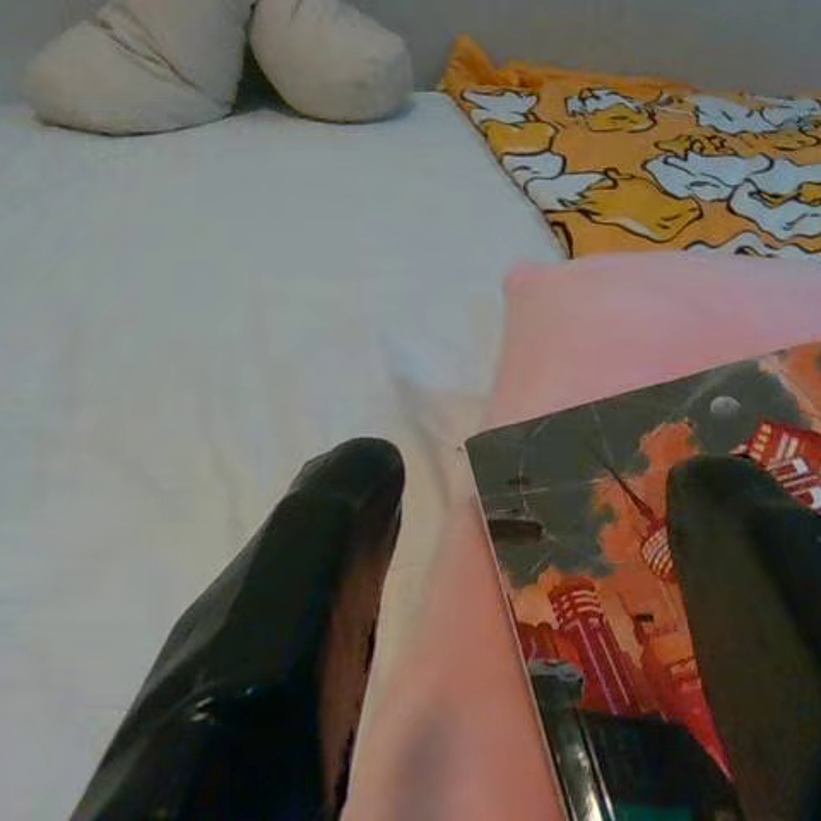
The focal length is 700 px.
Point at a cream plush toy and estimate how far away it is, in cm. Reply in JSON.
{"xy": [147, 67], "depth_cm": 84.5}
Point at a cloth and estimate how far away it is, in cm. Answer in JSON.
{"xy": [602, 325], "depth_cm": 29.6}
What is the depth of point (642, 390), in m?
0.209
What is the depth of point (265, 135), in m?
0.861
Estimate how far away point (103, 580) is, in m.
0.319
